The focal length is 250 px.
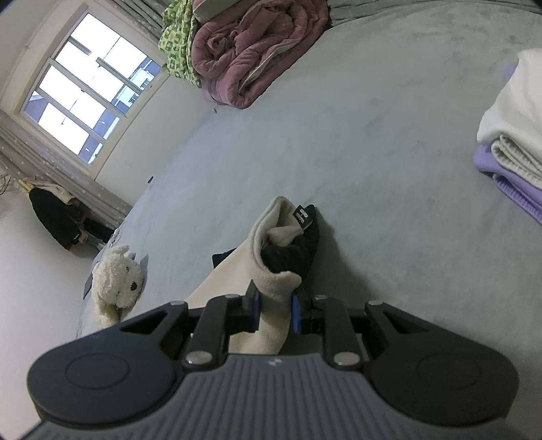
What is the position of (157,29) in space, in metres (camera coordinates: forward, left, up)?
(1.499, 0.998, 1.682)

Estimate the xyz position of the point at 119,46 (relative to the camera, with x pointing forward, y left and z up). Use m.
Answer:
(1.649, 1.525, 1.769)

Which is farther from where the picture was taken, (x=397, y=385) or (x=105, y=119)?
(x=105, y=119)

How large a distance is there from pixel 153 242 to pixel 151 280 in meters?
0.166

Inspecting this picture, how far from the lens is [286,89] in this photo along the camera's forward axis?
0.550 m

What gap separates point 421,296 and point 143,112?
8.356 feet

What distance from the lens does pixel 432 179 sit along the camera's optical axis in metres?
0.179

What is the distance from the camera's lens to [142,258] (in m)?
0.642

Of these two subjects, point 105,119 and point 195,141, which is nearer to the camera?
point 195,141

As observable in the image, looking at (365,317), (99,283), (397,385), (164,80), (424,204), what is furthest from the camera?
(164,80)

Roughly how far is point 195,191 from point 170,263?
204 mm

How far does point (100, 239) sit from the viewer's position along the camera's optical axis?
220.0 centimetres

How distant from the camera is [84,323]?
2.975 ft

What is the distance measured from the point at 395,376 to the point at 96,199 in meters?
2.724

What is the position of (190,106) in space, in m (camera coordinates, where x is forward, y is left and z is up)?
(2.095, 0.784, 1.116)

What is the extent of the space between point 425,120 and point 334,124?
0.138 metres

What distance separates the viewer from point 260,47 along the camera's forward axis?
2.093 feet

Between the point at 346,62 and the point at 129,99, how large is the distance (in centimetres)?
243.0

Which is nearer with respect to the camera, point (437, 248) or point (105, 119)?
point (437, 248)

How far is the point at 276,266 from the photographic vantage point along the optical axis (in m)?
0.142

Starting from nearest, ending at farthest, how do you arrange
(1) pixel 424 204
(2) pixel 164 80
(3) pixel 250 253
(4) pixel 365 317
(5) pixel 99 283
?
(4) pixel 365 317
(3) pixel 250 253
(1) pixel 424 204
(5) pixel 99 283
(2) pixel 164 80

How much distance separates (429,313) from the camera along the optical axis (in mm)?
131

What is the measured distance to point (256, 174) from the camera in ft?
1.324
